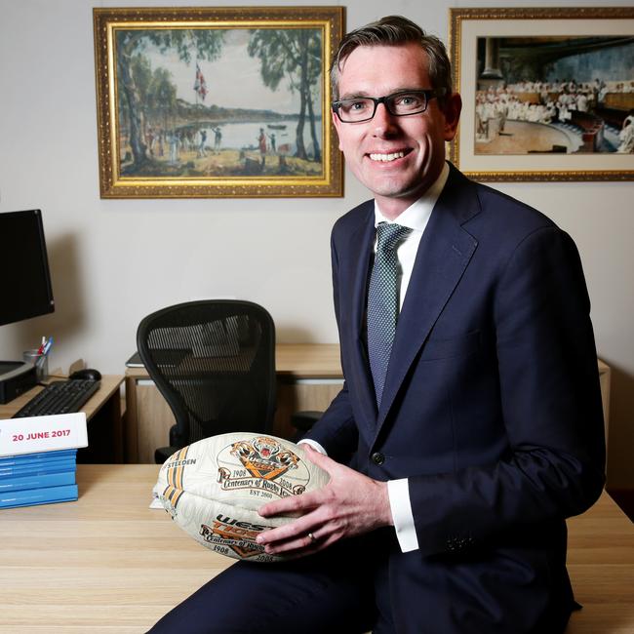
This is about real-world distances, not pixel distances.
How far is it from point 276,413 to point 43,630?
1737 mm

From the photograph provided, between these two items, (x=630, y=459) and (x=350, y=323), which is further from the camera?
(x=630, y=459)

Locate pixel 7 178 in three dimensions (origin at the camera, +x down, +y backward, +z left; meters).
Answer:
(-0.59, -3.36, 1.32)

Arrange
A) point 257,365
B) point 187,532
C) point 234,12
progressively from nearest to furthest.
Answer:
point 187,532 < point 257,365 < point 234,12

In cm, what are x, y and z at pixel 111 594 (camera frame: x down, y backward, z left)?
(53, -150, 39)

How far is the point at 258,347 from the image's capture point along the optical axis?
8.88 feet

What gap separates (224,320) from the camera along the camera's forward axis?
269cm

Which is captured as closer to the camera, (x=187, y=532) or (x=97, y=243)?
(x=187, y=532)

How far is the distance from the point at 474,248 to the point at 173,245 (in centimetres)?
229

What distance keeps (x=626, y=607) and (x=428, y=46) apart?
1.10 m

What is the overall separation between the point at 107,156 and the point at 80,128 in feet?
0.56

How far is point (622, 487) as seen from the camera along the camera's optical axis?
361cm

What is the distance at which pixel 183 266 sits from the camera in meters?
3.43

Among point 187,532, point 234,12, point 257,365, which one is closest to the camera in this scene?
point 187,532

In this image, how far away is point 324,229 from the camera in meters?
3.40

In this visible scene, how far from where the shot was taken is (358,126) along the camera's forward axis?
1.45 meters

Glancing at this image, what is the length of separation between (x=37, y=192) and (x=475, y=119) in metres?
1.88

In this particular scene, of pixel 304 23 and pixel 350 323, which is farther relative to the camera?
pixel 304 23

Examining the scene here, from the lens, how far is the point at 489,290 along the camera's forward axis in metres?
1.26

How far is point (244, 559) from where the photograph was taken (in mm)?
1375

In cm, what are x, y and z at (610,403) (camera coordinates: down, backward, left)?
(38, -352, -130)

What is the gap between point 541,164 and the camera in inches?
132

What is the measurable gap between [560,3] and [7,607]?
9.82 feet
